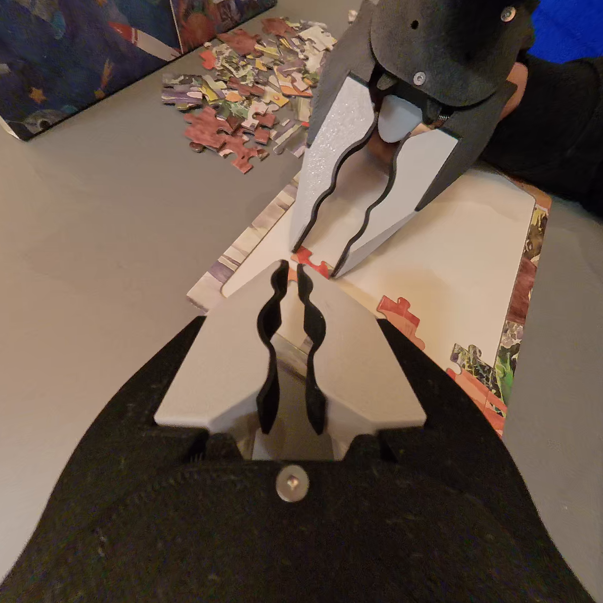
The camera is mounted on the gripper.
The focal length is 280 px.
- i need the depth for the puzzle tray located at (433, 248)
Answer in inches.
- It's roughly 9.0 inches from the lens.
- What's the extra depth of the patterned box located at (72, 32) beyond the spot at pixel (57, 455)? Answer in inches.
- Estimated 1.5 inches.
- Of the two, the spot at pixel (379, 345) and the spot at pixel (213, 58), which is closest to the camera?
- The closer one is the spot at pixel (379, 345).
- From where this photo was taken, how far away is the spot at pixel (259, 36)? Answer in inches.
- About 10.6 inches from the camera.
